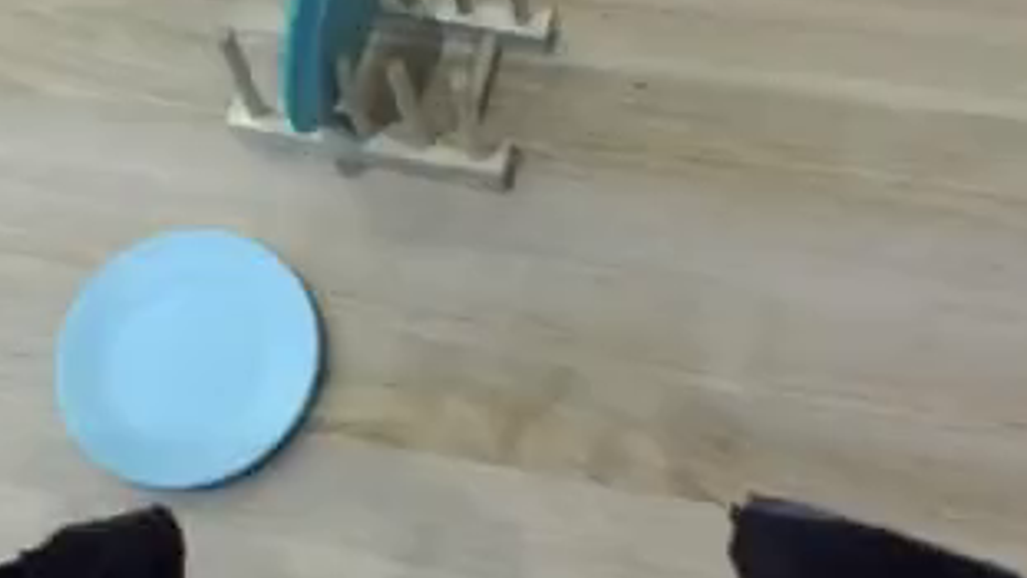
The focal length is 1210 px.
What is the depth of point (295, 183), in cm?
53.3
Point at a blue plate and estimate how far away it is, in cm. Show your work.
Location: (189, 328)
Endpoints: (57, 360), (318, 360)
Apparent size = 318 - 57 = 261 px
Physical size ~ 11.4 cm
Depth = focal length * physical size / apparent size = 1210 * 11.4 / 261 = 52.9 cm
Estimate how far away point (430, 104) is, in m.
0.53
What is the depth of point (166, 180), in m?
0.54
